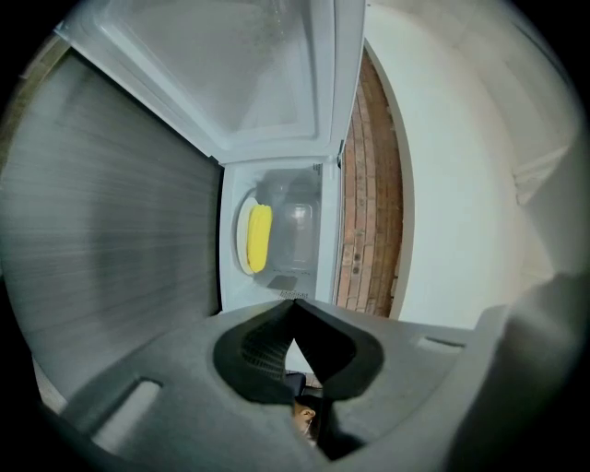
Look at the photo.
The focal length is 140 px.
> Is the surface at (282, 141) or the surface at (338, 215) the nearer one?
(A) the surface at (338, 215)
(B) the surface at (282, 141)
B
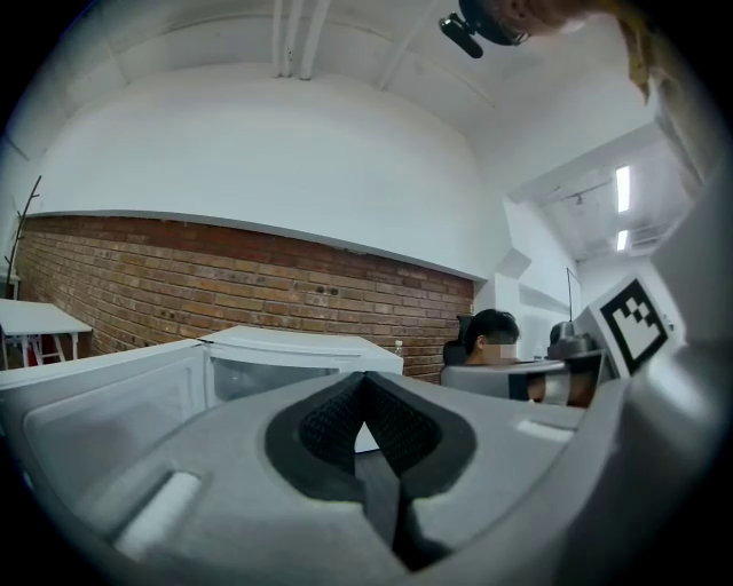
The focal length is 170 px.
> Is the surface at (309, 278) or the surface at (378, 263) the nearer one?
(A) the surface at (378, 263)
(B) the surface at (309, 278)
B
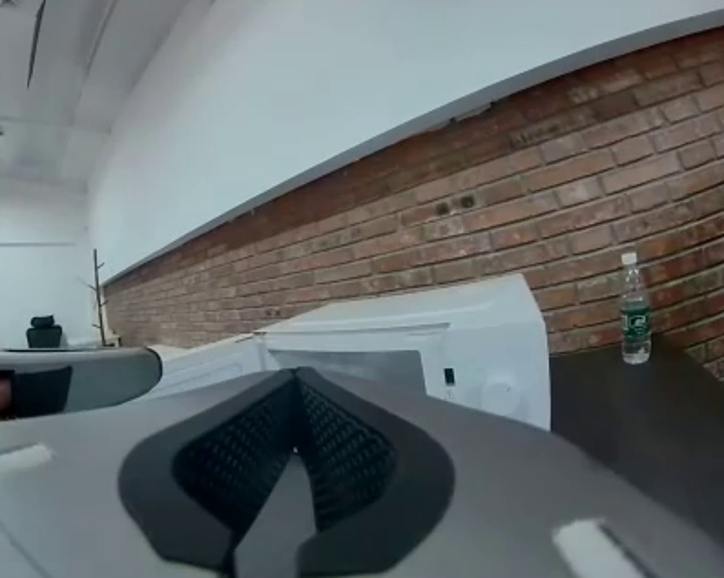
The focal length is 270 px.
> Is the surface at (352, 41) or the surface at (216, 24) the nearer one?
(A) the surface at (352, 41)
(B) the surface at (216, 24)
A
